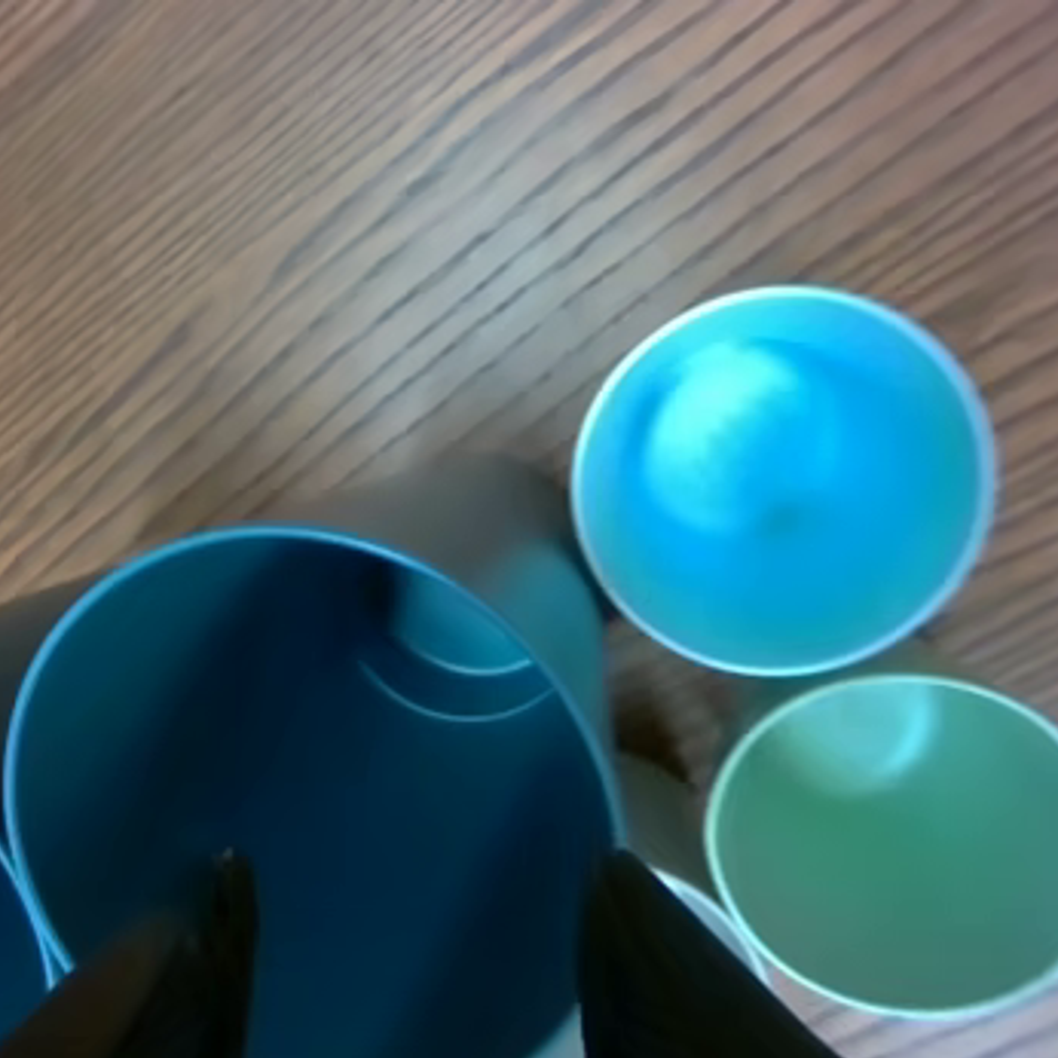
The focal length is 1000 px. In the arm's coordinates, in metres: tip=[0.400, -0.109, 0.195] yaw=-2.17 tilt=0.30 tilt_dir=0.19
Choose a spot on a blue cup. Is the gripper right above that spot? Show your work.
Blue cup: pixel (784, 472)
Where the gripper would land: (552, 522)
Offset right in the picture ≈ 0.062 m
Offset up in the picture ≈ 0.017 m
Picture right, in the arm's axes = (cos(yaw), sin(yaw)) = (cos(-2.17), sin(-2.17)) = (-0.564, -0.826)
Picture up, in the arm's axes = (-sin(yaw), cos(yaw)) = (0.826, -0.564)
Move = offset right × picture right + offset up × picture up = 0.062 × (-0.564, -0.826) + 0.017 × (0.826, -0.564) = (-0.021, -0.061) m
Goal = tip + move = (0.400, -0.109) + (-0.021, -0.061) = (0.379, -0.170) m
Length of the move = √((-0.021)² + (-0.061)²) = 0.065 m
Lined up (within 0.02 m)? 0.065 ≥ 0.02, so no
